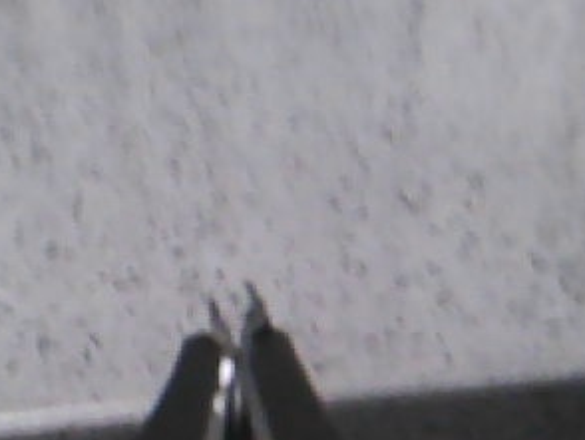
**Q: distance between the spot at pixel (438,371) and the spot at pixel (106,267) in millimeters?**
Approximately 69 millimeters.

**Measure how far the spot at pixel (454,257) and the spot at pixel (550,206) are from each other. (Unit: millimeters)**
It comes to 27 millimeters.

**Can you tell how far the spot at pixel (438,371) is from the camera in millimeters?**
Maybe 175 millimeters.

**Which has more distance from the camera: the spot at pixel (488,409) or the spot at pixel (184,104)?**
The spot at pixel (184,104) is the more distant one.

